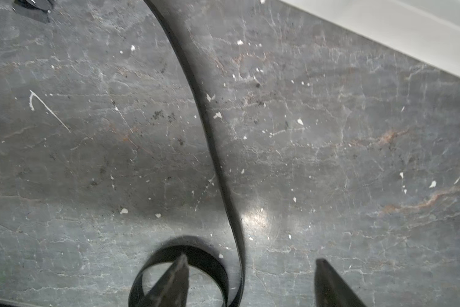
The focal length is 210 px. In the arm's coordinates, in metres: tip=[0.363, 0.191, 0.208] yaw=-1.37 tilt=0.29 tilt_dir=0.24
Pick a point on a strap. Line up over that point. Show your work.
Strap: pixel (200, 258)
Spot straight below the gripper: (258, 162)
Error right in the image ≈ -0.087 m
Error up in the image ≈ -0.140 m
Image right, in the arm's axes = (cos(yaw), sin(yaw)) = (cos(-1.37), sin(-1.37)) = (0.199, -0.980)
Image up, in the arm's axes = (-sin(yaw), cos(yaw)) = (0.980, 0.199)
Move = error right × image right + error up × image up = -0.087 × (0.199, -0.980) + (-0.140) × (0.980, 0.199) = (-0.155, 0.057) m
Target = tip + move = (0.363, 0.191) + (-0.155, 0.057) = (0.208, 0.248) m
Distance to move = √((-0.155)² + 0.057²) = 0.165 m
Lined up before the move (within 0.02 m)? 0.165 ≥ 0.02, so no
